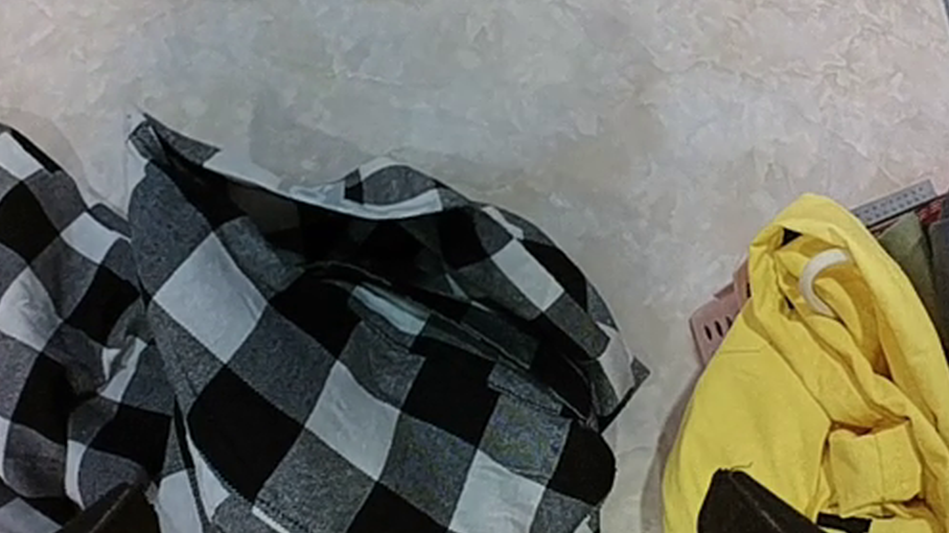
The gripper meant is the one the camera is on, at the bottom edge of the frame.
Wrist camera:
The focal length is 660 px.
The forward distance from the fingertips along the approach axis to the bright yellow garment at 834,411 is 9.0cm.
The side offset from the fingertips to the cloth at 357,378 works out to 2.9cm left.
Relative to the gripper, the bright yellow garment is on the right.
Ignoring sideways offset, the cloth at 357,378 is ahead of the fingertips along the tool axis by 15.7cm.
